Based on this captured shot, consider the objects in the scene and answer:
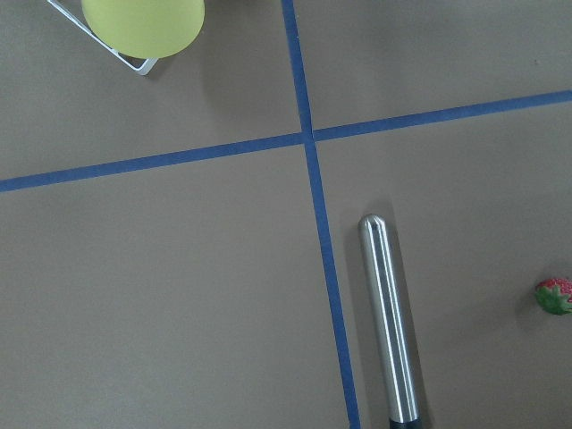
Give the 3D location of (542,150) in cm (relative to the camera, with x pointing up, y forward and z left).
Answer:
(5.7, 35.8, -22.1)

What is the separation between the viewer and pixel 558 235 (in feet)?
1.18

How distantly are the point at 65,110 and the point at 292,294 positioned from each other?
9.62 inches

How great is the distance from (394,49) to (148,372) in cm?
34.4

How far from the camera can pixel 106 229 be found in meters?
0.35

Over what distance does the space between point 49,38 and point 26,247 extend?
17.4 centimetres

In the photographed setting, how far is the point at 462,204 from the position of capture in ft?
1.17

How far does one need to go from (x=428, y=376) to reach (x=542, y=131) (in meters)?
0.23

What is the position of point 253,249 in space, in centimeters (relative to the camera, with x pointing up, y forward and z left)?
(-2.8, 35.4, 2.8)

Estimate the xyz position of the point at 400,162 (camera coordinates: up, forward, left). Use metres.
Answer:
(0.047, 0.355, -0.098)

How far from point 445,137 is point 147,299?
0.29 metres

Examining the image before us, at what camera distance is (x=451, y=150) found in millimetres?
356

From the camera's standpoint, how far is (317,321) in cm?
35.7

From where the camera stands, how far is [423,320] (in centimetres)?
36.0

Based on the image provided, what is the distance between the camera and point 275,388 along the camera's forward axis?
1.175ft

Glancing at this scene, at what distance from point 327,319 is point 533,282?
182mm

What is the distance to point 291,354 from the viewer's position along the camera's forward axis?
35.8 centimetres

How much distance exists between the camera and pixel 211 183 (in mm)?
350
